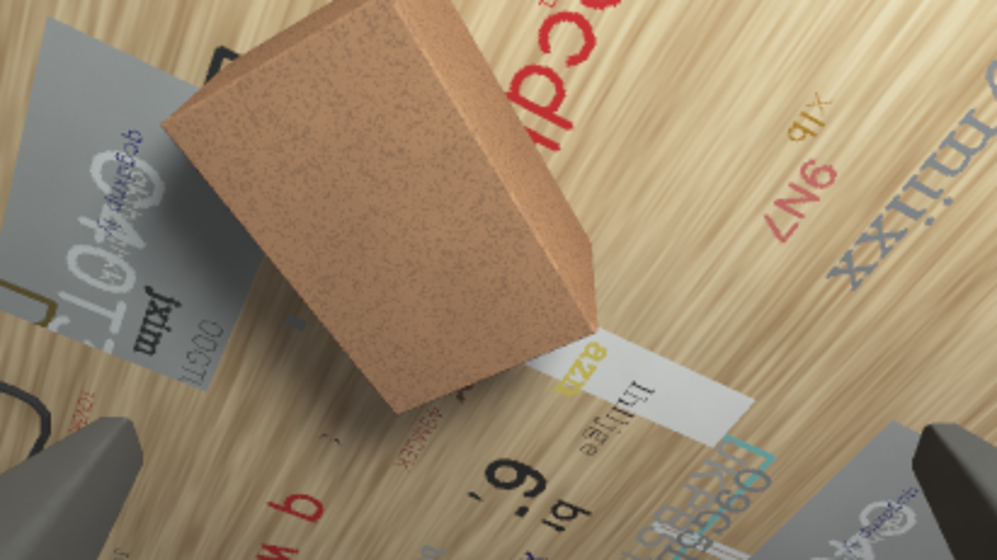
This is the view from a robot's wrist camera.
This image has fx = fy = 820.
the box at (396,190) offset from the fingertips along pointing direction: 12 centimetres
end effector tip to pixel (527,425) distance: 22 centimetres
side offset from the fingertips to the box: left: 3 centimetres
